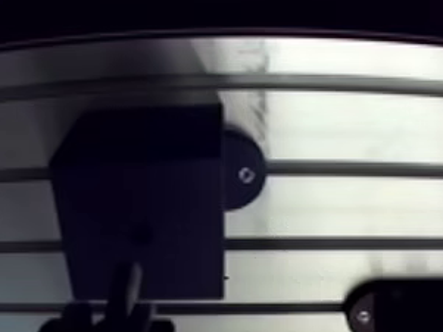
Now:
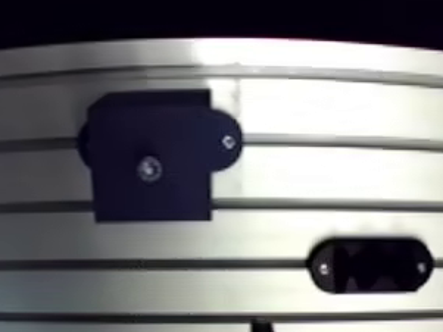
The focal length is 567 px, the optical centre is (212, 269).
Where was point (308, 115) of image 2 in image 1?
[354, 138]
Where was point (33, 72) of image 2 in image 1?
out of view
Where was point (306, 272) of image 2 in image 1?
[342, 316]
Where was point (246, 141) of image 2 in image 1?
[271, 170]
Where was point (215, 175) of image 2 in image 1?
[230, 214]
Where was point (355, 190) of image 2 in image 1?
[407, 227]
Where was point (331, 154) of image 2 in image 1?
[381, 186]
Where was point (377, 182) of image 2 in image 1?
[435, 218]
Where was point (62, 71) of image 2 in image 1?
[26, 84]
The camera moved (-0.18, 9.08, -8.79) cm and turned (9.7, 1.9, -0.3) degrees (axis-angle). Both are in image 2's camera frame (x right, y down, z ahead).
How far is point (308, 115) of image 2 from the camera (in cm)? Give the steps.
Match in image 1: (354, 138)
Lens distortion: too large to triangulate
Estimated depth ≈ 39.1 cm
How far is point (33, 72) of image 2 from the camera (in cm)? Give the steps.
Match in image 1: out of view, so can't triangulate
Estimated depth ≈ 37.7 cm
